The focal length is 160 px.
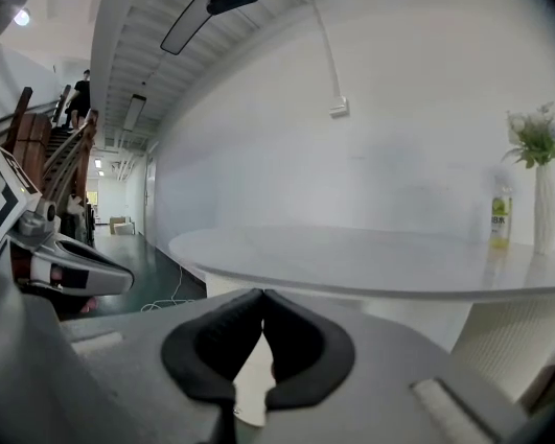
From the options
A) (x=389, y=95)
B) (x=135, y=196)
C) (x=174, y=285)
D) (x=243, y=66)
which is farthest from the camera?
(x=135, y=196)

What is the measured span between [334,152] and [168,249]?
7.683 feet

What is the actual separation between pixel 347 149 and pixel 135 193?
5767mm

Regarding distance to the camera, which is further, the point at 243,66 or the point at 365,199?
the point at 243,66

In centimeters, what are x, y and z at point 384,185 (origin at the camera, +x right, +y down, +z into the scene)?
(45.2, -14.8, 59.9)

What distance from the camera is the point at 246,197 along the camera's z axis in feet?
3.398

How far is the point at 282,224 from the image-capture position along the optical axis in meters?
0.890

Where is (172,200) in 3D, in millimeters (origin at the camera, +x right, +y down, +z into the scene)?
(-1362, -278, 1799)

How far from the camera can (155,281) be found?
1.436m

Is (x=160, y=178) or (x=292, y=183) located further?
(x=160, y=178)

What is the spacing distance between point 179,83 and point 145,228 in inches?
120.76

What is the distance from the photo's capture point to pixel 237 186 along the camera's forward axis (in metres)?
1.078

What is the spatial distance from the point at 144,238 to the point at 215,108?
364.4cm

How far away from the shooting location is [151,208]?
2558 mm

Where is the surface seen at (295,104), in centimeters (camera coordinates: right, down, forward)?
(11.6, -67.9, 79.0)

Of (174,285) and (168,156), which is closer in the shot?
(174,285)

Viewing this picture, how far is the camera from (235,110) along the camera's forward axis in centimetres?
107.1

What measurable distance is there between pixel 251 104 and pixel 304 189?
2.544 ft

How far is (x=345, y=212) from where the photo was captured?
70.0 cm

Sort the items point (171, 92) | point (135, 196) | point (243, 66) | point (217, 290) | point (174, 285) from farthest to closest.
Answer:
point (135, 196)
point (171, 92)
point (174, 285)
point (243, 66)
point (217, 290)

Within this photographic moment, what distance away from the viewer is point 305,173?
2.606 feet

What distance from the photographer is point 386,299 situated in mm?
169

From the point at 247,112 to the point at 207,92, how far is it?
0.880 metres
